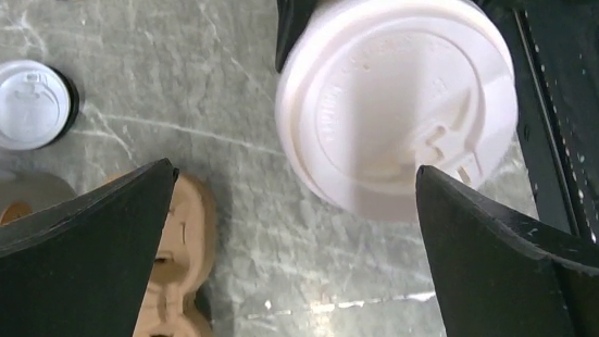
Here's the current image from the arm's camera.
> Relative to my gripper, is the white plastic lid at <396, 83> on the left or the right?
right
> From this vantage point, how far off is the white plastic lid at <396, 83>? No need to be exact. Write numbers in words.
six inches
